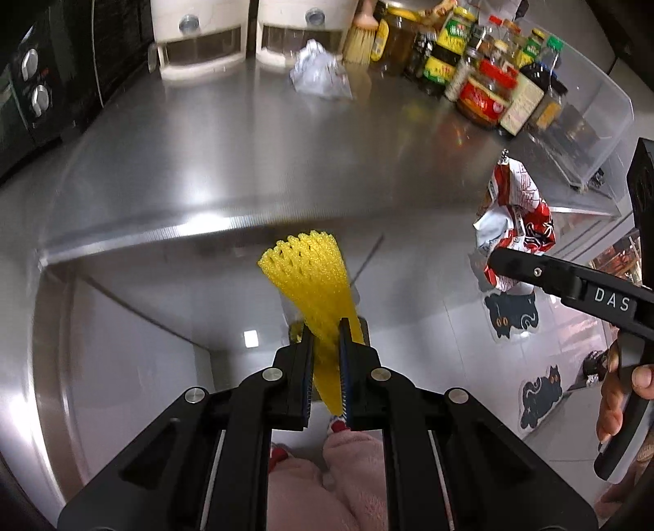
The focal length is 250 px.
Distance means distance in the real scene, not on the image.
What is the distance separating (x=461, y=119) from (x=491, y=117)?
0.185 feet

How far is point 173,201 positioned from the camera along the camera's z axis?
6.21 inches

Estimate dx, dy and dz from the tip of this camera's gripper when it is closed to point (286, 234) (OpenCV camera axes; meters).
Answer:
(-0.029, -0.055, 0.046)

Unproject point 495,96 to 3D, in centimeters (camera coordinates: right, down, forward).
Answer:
(26.2, -26.0, 25.9)

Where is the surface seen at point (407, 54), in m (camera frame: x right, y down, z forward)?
(0.142, -0.373, 0.315)

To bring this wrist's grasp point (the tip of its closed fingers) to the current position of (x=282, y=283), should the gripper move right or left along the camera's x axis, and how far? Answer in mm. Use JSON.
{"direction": "left", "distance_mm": 20}

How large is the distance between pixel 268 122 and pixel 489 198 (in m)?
0.209

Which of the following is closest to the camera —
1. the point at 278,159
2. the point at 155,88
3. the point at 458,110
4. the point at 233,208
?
the point at 233,208

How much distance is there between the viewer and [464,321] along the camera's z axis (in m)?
1.057

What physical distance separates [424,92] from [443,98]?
0.041 metres

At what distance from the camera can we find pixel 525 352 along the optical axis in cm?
104.3

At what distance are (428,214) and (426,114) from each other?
0.200 metres

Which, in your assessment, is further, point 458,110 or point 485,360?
point 485,360

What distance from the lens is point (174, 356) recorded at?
1.514ft

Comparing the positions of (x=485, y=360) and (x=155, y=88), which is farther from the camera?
(x=485, y=360)

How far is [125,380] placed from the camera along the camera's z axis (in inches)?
10.56

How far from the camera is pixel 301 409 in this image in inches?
2.45

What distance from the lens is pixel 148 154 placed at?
17.7 centimetres

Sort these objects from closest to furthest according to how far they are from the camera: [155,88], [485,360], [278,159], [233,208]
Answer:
[233,208]
[278,159]
[155,88]
[485,360]

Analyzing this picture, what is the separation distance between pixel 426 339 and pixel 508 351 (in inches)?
22.24

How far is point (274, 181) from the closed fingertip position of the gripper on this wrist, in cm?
11.6

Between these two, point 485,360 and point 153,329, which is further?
point 485,360

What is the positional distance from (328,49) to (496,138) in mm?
322

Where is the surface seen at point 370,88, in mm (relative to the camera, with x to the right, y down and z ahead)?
(64, -256, 301)

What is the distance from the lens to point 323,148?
208 mm

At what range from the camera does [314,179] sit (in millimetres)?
188

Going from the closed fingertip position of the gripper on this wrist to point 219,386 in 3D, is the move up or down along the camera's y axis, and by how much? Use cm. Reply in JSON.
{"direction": "down", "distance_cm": 39.9}
